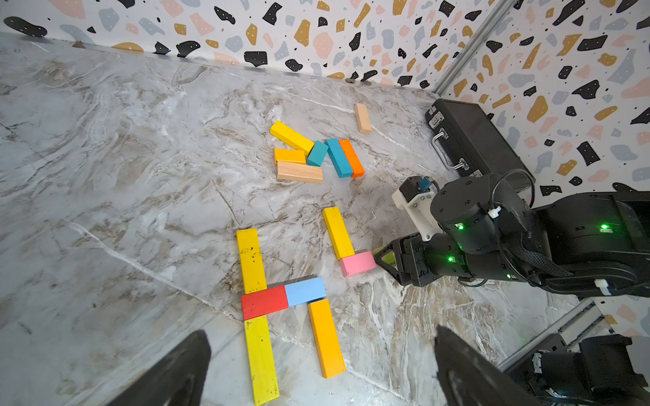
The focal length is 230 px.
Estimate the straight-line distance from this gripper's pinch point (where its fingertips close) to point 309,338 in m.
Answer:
0.258

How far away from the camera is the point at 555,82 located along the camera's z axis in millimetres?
594

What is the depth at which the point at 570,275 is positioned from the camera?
0.203 meters

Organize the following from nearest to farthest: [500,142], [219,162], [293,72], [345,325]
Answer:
[345,325], [219,162], [293,72], [500,142]

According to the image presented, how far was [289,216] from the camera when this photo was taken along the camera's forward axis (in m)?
0.400

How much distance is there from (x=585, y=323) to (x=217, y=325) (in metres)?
0.800

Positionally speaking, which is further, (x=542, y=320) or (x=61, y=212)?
(x=542, y=320)

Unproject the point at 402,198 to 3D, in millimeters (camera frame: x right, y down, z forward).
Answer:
(127, -18, 355)

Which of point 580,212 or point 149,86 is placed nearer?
point 580,212

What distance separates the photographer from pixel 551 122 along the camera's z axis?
0.611m

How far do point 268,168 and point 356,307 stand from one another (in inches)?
10.91

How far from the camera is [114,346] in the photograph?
10.01 inches

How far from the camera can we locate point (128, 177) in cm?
34.0

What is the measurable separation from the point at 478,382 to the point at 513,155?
2.663 ft

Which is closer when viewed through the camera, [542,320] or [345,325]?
[345,325]

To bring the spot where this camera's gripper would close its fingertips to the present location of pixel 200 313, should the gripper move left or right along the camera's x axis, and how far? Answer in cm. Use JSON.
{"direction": "left", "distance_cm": 15.5}

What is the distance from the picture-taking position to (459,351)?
7.7 centimetres

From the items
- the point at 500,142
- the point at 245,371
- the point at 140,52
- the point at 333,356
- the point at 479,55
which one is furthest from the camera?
the point at 479,55

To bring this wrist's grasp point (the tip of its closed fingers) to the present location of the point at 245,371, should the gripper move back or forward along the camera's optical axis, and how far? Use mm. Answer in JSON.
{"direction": "forward", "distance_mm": 188}

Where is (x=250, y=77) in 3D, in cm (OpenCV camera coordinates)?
(-16.4, -29.3, 53.2)

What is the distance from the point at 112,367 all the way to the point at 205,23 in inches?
22.67

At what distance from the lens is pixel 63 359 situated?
0.778 feet

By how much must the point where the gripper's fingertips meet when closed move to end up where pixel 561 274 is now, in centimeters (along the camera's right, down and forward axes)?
(22.0, 0.3, 11.3)

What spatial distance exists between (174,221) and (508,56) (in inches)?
37.31

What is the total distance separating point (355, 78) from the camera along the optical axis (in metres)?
0.709

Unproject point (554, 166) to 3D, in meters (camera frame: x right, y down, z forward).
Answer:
(0.634, -0.113, 0.616)

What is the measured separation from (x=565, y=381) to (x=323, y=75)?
0.812 metres
